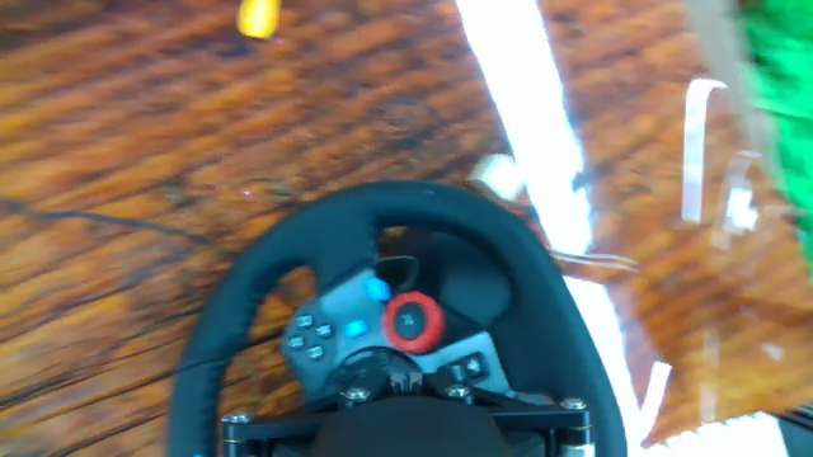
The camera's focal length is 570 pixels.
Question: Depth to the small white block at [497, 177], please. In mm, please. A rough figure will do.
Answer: 516 millimetres

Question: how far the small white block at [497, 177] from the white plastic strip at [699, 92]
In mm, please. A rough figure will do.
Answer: 197 millimetres

